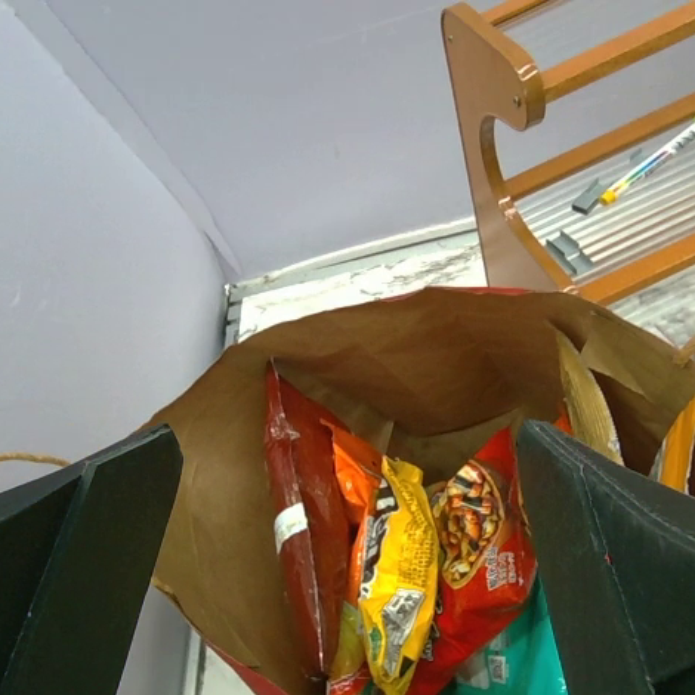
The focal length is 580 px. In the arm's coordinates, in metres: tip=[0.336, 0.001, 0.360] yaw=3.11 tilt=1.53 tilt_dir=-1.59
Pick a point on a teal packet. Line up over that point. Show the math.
Teal packet: pixel (515, 673)
Where the gripper would land: (448, 597)
Offset right in the picture ≈ 0.024 m
Offset up in the picture ≈ -0.029 m
Picture right, in the arm's axes = (cos(yaw), sin(yaw)) = (cos(3.11), sin(3.11)) = (-1.000, 0.032)
Picture up, in the arm's axes = (-sin(yaw), cos(yaw)) = (-0.032, -1.000)
Move = offset right × picture right + offset up × picture up = 0.024 × (-1.000, 0.032) + (-0.029) × (-0.032, -1.000) = (-0.023, 0.030) m
Goal = tip + move = (0.336, 0.001) + (-0.023, 0.030) = (0.313, 0.031) m
Length of the move = √((-0.023)² + 0.030²) = 0.038 m
Lined up to begin with (within 0.02 m)? 0.038 ≥ 0.02, so no
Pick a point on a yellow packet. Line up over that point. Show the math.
Yellow packet: pixel (401, 558)
Where the gripper would land: (448, 597)
Offset right in the picture ≈ -0.021 m
Offset up in the picture ≈ 0.018 m
Picture right, in the arm's axes = (cos(yaw), sin(yaw)) = (cos(3.11), sin(3.11)) = (-1.000, 0.032)
Picture up, in the arm's axes = (-sin(yaw), cos(yaw)) = (-0.032, -1.000)
Move = offset right × picture right + offset up × picture up = -0.021 × (-1.000, 0.032) + 0.018 × (-0.032, -1.000) = (0.020, -0.019) m
Goal = tip + move = (0.336, 0.001) + (0.020, -0.019) = (0.356, -0.018) m
Length of the move = √(0.020² + (-0.019)²) = 0.028 m
Lined up to begin with (within 0.02 m)? 0.028 ≥ 0.02, so no
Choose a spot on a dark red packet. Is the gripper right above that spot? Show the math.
Dark red packet: pixel (312, 533)
Where the gripper would land: (448, 597)
Offset right in the picture ≈ -0.064 m
Offset up in the picture ≈ 0.032 m
Picture right, in the arm's axes = (cos(yaw), sin(yaw)) = (cos(3.11), sin(3.11)) = (-1.000, 0.032)
Picture up, in the arm's axes = (-sin(yaw), cos(yaw)) = (-0.032, -1.000)
Move = offset right × picture right + offset up × picture up = -0.064 × (-1.000, 0.032) + 0.032 × (-0.032, -1.000) = (0.063, -0.034) m
Goal = tip + move = (0.336, 0.001) + (0.063, -0.034) = (0.399, -0.033) m
Length of the move = √(0.063² + (-0.034)²) = 0.072 m
Lined up (within 0.02 m)? 0.072 ≥ 0.02, so no
